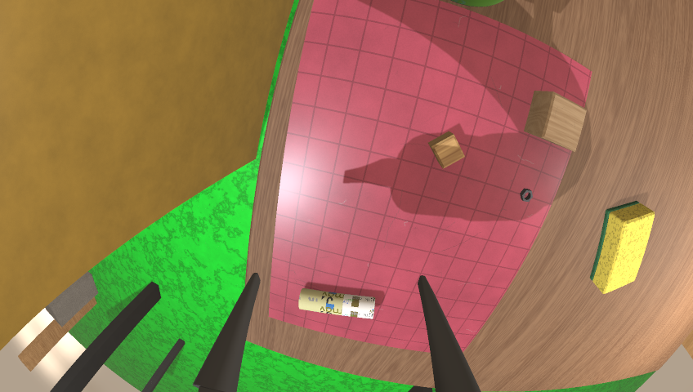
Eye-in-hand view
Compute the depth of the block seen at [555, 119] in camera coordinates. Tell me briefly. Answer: About 14.2 cm from the camera.
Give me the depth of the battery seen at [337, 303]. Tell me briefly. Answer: The camera is 23.5 cm from the battery seen at [337, 303].
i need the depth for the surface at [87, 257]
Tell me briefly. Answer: It's about 29.2 cm away.
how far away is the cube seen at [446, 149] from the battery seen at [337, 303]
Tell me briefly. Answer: The distance is about 16.1 cm.
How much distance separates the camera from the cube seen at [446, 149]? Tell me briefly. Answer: It's 17.4 cm away.
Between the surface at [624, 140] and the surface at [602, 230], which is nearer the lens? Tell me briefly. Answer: Should be the surface at [624, 140].
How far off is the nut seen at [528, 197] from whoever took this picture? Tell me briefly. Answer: About 19.2 cm from the camera.
